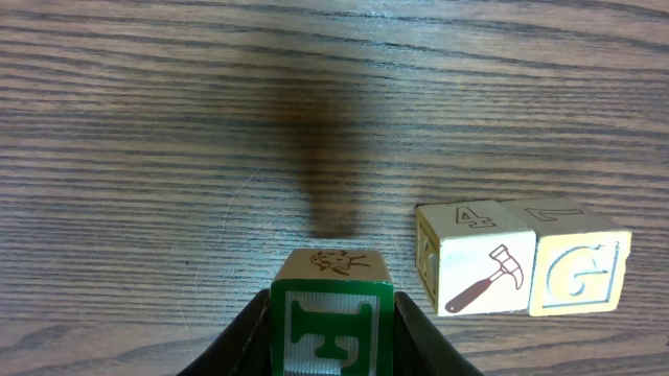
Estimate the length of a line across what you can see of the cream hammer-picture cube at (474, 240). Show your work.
True span ~ 4.0 cm
Edges: (472, 201), (480, 313)
Span in pixels = sqrt((480 - 472)**2 + (313 - 201)**2) = 112 px
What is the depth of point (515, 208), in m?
0.126
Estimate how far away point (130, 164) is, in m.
0.125
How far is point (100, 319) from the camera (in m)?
0.145
